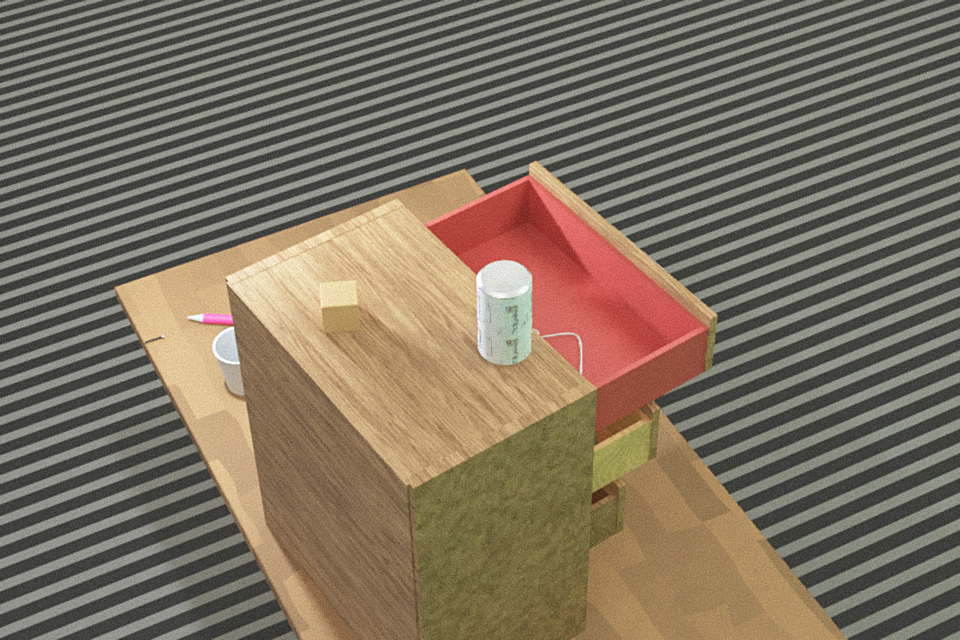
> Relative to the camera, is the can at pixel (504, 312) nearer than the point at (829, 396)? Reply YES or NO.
YES
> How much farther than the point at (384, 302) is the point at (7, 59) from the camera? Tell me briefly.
Depth difference is 8.0 ft.
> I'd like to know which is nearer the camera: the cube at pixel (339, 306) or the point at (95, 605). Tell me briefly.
the cube at pixel (339, 306)
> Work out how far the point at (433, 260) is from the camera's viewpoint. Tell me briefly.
Roughly 7.3 ft from the viewpoint.
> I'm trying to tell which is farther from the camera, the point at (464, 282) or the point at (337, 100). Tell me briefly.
The point at (337, 100) is the farther one.
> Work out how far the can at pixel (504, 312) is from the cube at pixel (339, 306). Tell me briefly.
Around 0.7 ft.
